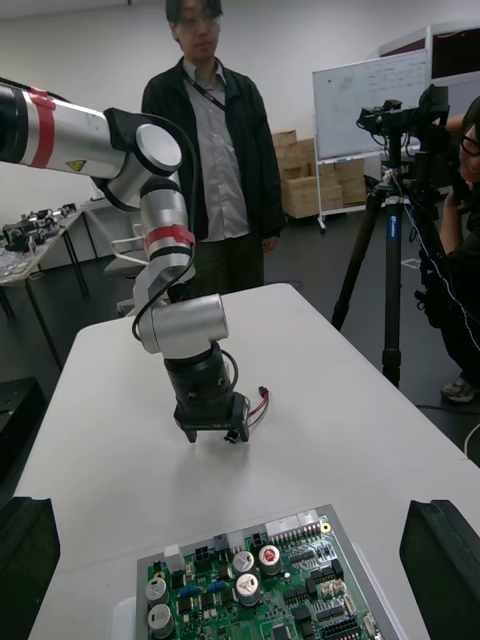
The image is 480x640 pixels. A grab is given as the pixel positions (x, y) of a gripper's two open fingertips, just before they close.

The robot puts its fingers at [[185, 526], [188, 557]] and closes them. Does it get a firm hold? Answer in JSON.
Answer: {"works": false, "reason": "finger_hits_object"}

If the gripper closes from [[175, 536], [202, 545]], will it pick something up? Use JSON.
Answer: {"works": false, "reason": "misses"}

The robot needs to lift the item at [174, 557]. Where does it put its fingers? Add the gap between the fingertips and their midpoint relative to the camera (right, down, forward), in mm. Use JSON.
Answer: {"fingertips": [[155, 572], [196, 554]], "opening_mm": 38, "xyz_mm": [-52, 218, 350]}

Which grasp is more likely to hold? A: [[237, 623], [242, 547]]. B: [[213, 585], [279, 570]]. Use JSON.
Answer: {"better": "A", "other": "blocked"}

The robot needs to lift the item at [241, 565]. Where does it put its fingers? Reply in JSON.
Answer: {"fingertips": [[242, 544], [250, 628]]}

